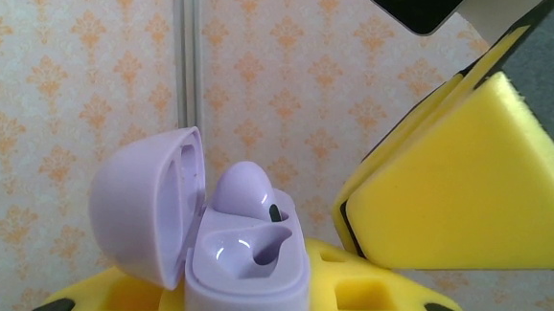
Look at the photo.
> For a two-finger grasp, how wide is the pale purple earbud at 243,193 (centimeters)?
1.2
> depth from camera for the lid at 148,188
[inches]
2.2
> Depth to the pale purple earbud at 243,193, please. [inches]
3.1
